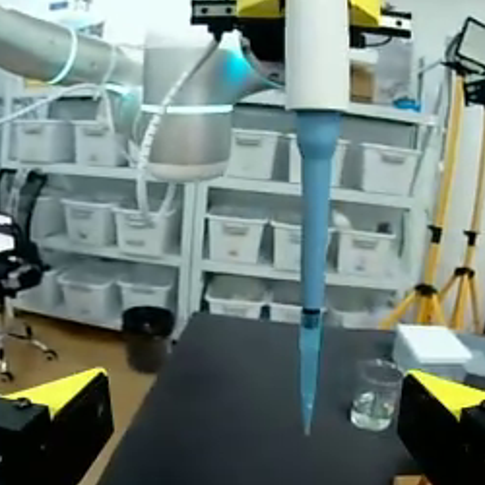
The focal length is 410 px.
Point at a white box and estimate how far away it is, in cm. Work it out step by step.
Pixel: (235, 229)
Edges: (210, 231), (262, 238)
Size in the image = √((262 − 210)² + (238 − 231)²) = 52 px
True size ≈ 25.4 cm
Depth = focal length × true size / size in the image = 410 × 25.4 / 52 = 200.3 cm
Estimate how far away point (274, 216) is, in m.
2.147
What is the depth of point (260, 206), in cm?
228.2
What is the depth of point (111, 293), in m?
2.102
